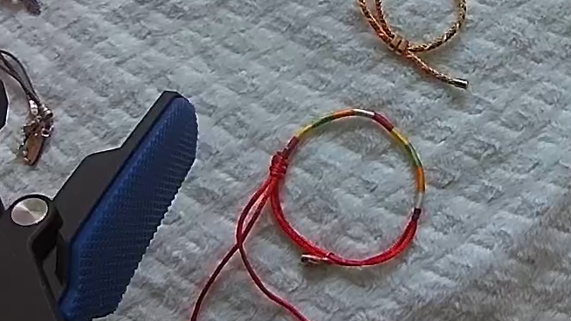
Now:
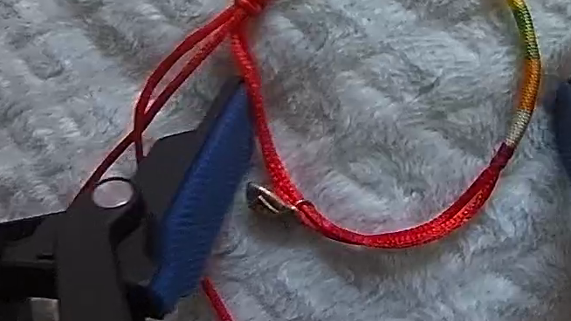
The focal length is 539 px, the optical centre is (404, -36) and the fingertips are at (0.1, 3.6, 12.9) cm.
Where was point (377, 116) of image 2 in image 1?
[355, 205]
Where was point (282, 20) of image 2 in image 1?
[297, 169]
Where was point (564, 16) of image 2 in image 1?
[433, 140]
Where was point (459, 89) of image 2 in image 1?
[387, 186]
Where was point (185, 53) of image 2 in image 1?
[257, 198]
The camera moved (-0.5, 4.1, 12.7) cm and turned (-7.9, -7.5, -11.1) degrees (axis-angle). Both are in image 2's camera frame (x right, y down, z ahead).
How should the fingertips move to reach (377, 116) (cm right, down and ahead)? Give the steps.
Same point in image 1: (355, 205)
Lens distortion: too large to triangulate
Depth by eye ≈ 11.1 cm
Right of the camera = (x - centre x) × depth / focal length = (377 - 404) × 11.1 / 539 = -0.6 cm
Down from the camera = (y - centre y) × depth / focal length = (116 - (-36)) × 11.1 / 539 = 3.1 cm
From the fingertips = (right, down, depth) - fingertips = (-0.6, 3.1, 11.1) - (0.1, 3.6, 12.9) = (-0.7, -0.5, -1.8) cm
Between the fingers? yes
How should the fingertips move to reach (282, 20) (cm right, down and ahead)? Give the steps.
Same point in image 1: (297, 169)
Lens distortion: too large to triangulate
Depth by eye ≈ 11.9 cm
Right of the camera = (x - centre x) × depth / focal length = (282 - 404) × 11.9 / 539 = -2.7 cm
Down from the camera = (y - centre y) × depth / focal length = (20 - (-36)) × 11.9 / 539 = 1.2 cm
From the fingertips = (right, down, depth) - fingertips = (-2.7, 1.2, 11.9) - (0.1, 3.6, 12.9) = (-2.8, -2.4, -1.0) cm
Between the fingers? no
